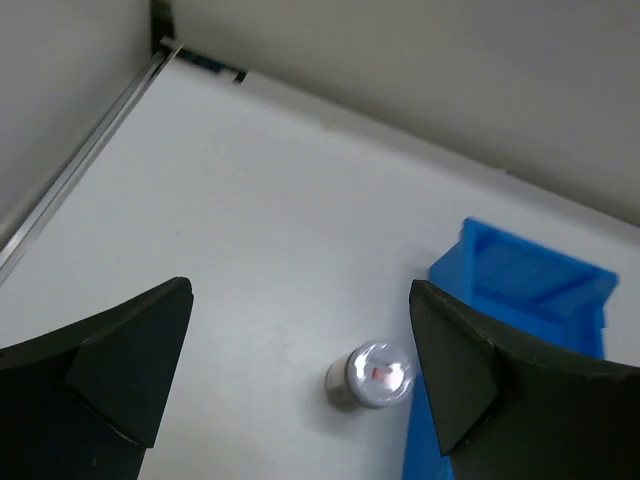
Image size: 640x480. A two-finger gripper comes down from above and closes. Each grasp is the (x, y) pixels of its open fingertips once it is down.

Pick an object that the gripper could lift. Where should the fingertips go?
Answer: [[353, 337], [388, 418]]

